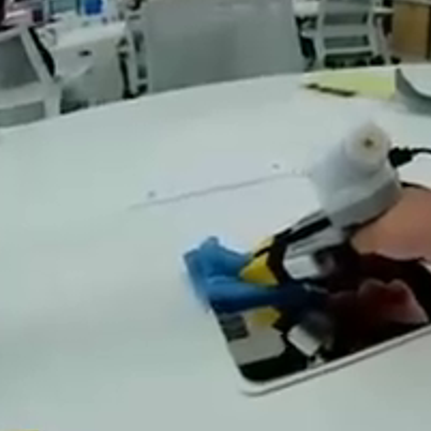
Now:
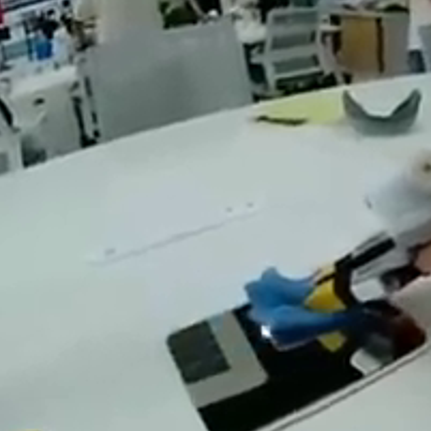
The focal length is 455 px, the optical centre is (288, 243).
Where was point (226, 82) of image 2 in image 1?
[275, 52]
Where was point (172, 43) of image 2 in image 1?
[224, 8]
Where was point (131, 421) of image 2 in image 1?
[153, 361]
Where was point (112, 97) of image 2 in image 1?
[160, 54]
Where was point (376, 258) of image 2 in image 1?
moved
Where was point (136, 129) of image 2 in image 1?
[181, 85]
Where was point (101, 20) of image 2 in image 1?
out of view
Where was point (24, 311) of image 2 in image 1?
[55, 248]
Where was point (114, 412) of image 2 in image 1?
[137, 351]
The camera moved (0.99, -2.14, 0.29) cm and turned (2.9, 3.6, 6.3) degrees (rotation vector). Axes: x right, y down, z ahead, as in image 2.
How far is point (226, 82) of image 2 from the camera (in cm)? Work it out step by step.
In image 1: (275, 52)
Lens distortion: too large to triangulate
Depth ≈ 127.6 cm
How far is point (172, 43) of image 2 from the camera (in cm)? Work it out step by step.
In image 1: (224, 8)
Lens distortion: too large to triangulate
Depth ≈ 118.2 cm
